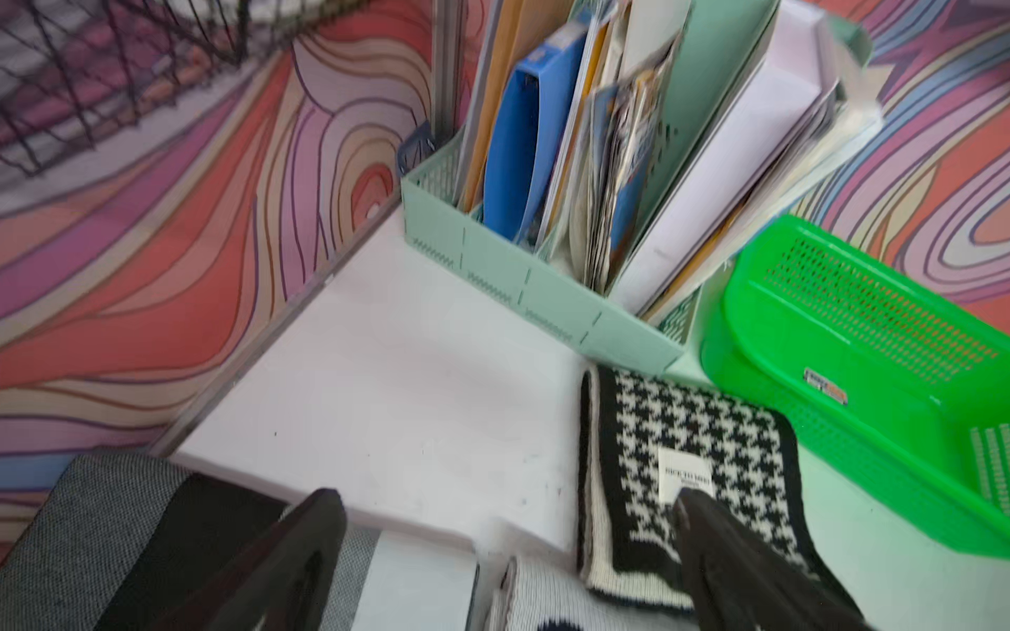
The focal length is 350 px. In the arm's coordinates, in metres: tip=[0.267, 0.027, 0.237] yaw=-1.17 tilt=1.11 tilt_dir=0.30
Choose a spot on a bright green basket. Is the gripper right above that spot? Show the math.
Bright green basket: at (820, 437)
Spot straight below the gripper: (447, 557)
Offset right in the image ~ 0.365 m
Offset up in the image ~ 0.097 m
Image right, in the arm's axes = (cos(yaw), sin(yaw)) = (cos(-1.17), sin(-1.17)) = (0.390, -0.921)
Image up, in the arm's axes = (-sin(yaw), cos(yaw)) = (0.921, 0.390)
Move = offset right * image right + offset up * image up = 0.365 * (0.390, -0.921) + 0.097 * (0.921, 0.390) = (0.232, -0.298) m
Target = tip + move = (0.267, 0.027) + (0.232, -0.298) = (0.499, -0.271) m
Distance to move = sqrt(0.232**2 + (-0.298)**2) = 0.378 m
Lined up (within 0.02 m)? 0.378 >= 0.02, so no
